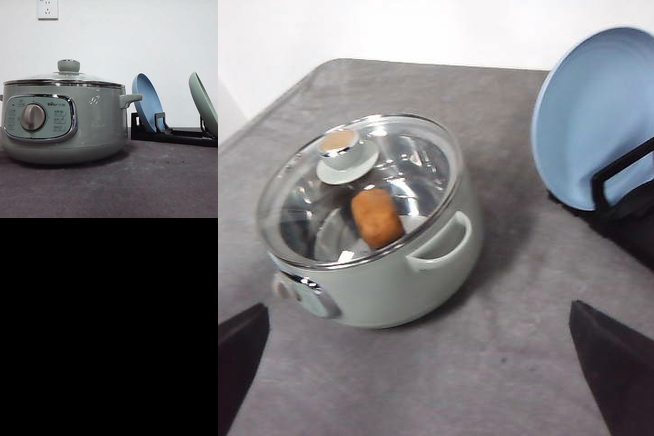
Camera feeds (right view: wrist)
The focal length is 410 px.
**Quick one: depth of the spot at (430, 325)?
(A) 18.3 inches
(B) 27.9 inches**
A

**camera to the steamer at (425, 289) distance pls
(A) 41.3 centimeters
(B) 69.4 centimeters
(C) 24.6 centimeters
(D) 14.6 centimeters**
A

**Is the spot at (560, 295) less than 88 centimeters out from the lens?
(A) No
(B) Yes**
B

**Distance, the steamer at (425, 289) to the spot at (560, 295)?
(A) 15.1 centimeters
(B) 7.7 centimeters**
A

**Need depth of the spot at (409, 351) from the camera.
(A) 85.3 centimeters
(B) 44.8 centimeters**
B

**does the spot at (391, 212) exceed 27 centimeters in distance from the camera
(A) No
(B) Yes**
B

